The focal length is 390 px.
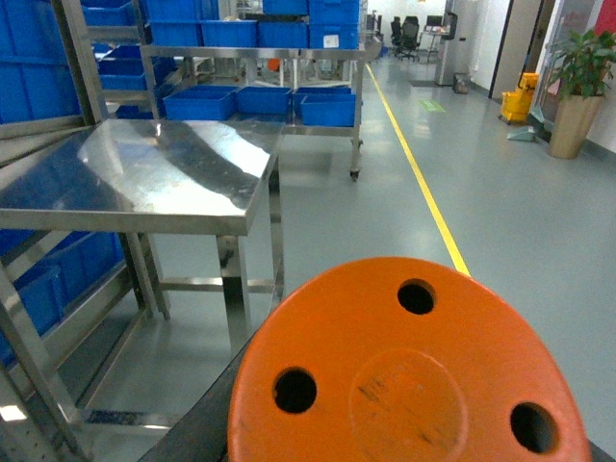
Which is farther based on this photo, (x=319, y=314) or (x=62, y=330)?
(x=62, y=330)

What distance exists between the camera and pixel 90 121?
1.121 m

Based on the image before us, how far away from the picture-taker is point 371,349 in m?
0.074

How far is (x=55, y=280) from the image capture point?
1.076m

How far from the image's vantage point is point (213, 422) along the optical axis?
7.5cm

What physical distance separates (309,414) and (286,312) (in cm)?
2.0

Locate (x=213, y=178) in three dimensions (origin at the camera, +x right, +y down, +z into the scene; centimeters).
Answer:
(-20.1, -12.3, 76.7)

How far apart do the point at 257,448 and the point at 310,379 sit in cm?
1.5

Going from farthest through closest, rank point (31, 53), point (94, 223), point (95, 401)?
point (95, 401) → point (31, 53) → point (94, 223)

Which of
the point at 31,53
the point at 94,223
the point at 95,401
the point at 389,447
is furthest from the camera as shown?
the point at 95,401

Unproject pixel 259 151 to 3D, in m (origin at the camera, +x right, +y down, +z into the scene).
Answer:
(-0.132, -0.213, 0.926)

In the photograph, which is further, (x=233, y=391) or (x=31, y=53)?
(x=31, y=53)

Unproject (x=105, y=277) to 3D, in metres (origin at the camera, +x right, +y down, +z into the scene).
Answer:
(-0.734, 0.132, 1.354)

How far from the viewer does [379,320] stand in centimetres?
7.7

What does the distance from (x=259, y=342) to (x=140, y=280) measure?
1495 millimetres

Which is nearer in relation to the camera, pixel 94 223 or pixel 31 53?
pixel 94 223

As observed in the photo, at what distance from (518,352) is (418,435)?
2.5cm

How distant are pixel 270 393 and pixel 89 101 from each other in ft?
4.178

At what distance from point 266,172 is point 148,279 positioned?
2.894 feet

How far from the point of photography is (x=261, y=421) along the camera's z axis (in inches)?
2.61

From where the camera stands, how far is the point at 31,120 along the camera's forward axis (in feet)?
3.203

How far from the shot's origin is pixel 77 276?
4.037 ft

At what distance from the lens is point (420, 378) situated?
0.227 feet
